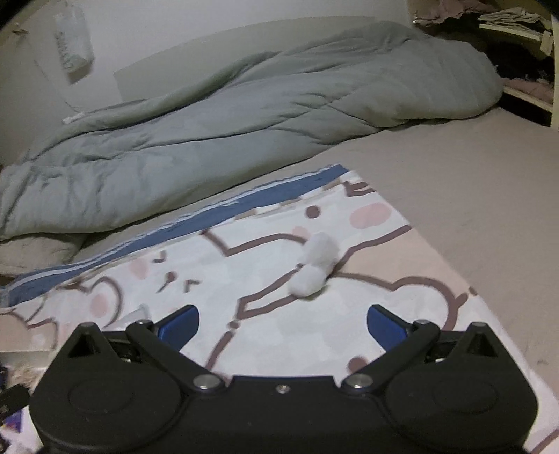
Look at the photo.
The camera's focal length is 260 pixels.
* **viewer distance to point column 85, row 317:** 33.6cm
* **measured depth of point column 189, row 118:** 57.4cm
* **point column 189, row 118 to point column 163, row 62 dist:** 48.7cm
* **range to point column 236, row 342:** 27.9cm
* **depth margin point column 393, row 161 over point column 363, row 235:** 15.3cm
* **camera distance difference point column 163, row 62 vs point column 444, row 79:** 15.8cm
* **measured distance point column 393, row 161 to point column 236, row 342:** 46.9cm
